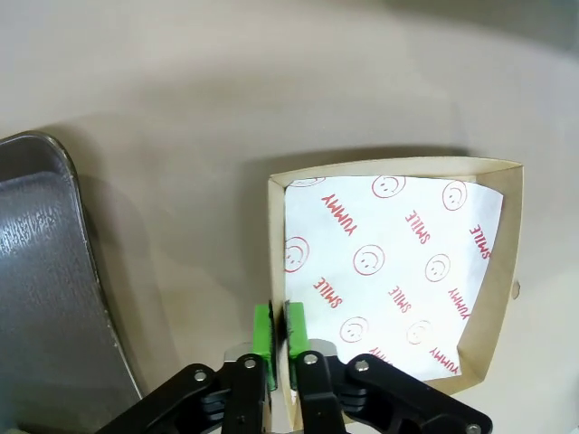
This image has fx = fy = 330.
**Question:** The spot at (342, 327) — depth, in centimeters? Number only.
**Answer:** 17.8

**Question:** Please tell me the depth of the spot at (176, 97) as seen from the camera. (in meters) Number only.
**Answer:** 0.143

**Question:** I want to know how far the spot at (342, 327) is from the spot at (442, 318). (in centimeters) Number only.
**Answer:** 6.8

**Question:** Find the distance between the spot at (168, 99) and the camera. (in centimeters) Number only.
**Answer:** 14.3

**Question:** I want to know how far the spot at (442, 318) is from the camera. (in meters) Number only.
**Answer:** 0.187

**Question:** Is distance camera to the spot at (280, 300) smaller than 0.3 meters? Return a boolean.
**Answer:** True

